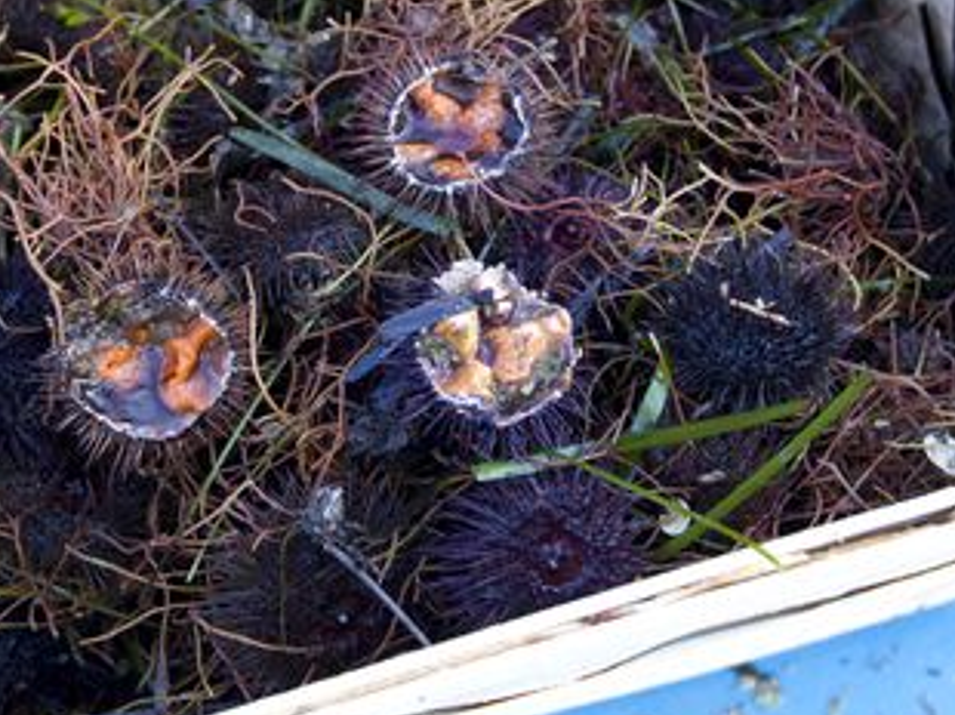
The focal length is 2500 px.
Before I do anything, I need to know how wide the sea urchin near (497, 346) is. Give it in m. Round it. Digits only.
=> 0.05
